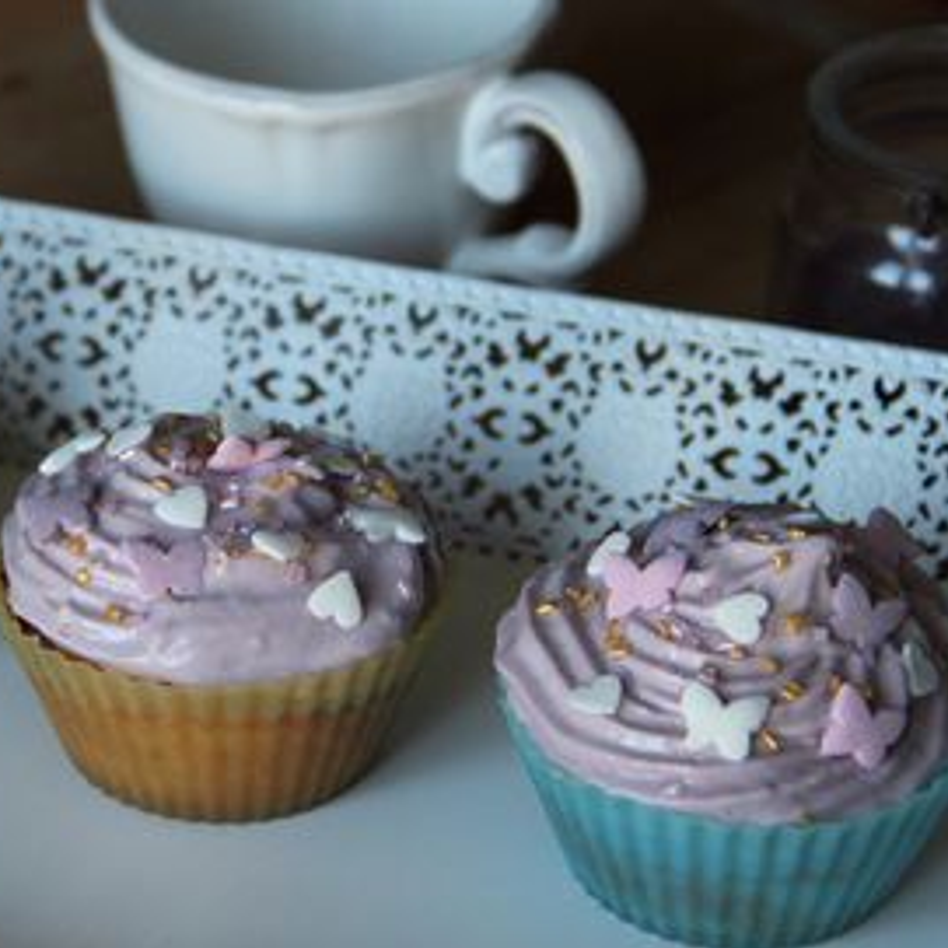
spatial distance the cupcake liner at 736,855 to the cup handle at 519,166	6 in
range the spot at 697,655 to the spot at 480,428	4 in
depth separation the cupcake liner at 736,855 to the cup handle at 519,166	4 in
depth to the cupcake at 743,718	23 in
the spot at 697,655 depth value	24 in
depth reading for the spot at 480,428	27 in
